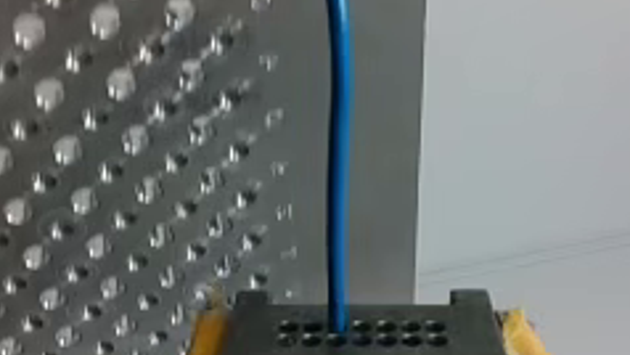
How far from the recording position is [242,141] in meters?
0.257

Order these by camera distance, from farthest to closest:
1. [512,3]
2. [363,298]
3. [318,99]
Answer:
[512,3], [363,298], [318,99]

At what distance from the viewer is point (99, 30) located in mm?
225

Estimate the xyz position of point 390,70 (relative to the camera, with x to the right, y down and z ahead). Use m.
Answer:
(0.024, -0.034, 0.253)

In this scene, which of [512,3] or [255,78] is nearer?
[255,78]

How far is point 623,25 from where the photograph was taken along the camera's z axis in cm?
102.0

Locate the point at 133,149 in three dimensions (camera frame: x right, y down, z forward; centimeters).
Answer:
(-5.6, -0.8, 25.0)

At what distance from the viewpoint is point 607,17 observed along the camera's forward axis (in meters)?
1.008

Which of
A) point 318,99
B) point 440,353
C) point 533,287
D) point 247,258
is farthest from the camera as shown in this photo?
point 533,287

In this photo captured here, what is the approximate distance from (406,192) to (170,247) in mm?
85

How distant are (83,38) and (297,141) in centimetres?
7.3

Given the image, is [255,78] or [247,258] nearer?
[255,78]

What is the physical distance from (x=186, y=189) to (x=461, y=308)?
0.158 metres

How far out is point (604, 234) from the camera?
4.069ft

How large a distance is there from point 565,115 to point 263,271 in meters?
0.879

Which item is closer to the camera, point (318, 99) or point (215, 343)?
point (215, 343)

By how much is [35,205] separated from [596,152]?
1.013 meters

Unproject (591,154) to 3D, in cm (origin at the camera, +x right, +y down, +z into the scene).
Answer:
(39.9, -3.3, 113.9)

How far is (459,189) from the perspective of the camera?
1124 millimetres

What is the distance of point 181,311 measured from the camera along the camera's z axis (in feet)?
0.979

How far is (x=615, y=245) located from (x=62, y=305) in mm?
1113

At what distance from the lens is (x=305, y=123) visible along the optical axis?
25.9 cm

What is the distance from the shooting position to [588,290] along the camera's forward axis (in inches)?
46.48
